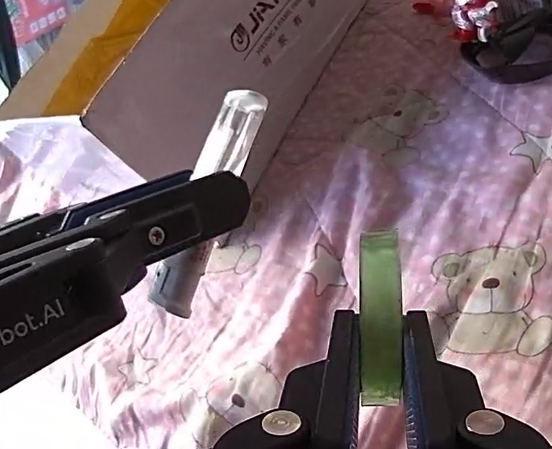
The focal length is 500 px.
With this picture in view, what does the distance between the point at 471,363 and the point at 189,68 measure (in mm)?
211

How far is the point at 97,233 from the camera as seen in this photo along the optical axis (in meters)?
0.118

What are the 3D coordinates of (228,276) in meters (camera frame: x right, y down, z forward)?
(-0.029, 0.031, 0.295)

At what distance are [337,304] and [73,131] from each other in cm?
16.5

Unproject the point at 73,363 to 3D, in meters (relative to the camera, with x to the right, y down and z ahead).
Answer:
(-0.150, 0.099, 0.330)

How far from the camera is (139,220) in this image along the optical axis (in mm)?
132

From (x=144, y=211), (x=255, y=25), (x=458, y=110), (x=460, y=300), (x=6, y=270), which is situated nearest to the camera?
(x=6, y=270)

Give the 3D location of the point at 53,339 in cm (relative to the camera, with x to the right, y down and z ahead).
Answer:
(-4.6, 2.3, 9.2)

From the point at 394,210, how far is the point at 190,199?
0.138 metres

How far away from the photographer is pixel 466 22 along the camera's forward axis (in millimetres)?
254

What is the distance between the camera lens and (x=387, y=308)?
11.6cm

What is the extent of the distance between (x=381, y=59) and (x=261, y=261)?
16.5cm

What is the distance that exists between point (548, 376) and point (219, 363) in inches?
6.50

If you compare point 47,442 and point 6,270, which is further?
point 47,442

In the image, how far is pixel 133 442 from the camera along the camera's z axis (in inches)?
10.55

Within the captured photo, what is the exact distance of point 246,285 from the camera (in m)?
0.282

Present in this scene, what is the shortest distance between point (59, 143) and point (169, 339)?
0.138 metres

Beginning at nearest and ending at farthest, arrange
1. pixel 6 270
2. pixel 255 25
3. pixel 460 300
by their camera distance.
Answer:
pixel 6 270
pixel 460 300
pixel 255 25

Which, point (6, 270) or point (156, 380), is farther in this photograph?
point (156, 380)

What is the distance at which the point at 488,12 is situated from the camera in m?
0.234

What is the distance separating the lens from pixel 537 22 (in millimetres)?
239

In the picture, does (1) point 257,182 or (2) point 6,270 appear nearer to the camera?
(2) point 6,270

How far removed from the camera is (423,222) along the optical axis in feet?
0.787
